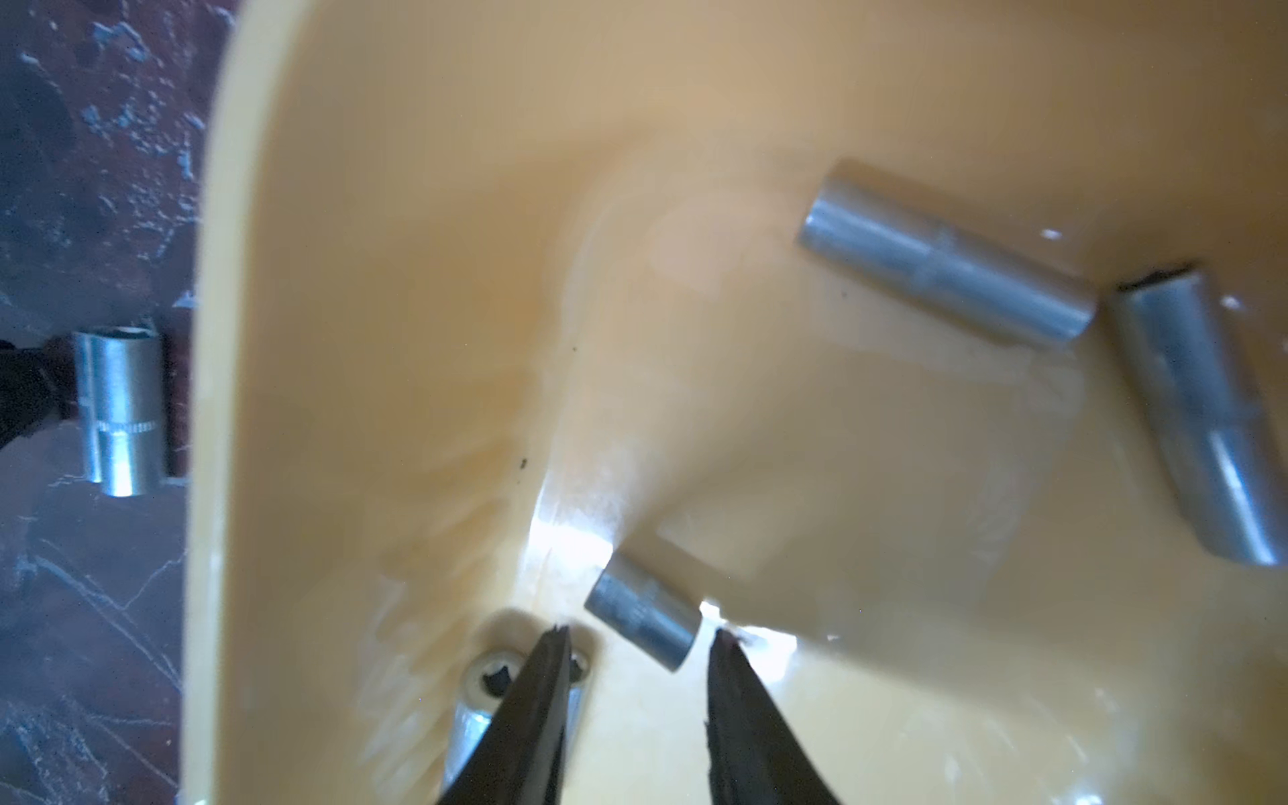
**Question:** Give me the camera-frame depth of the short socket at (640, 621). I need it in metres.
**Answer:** 0.104 m

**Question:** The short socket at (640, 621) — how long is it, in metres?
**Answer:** 0.026 m

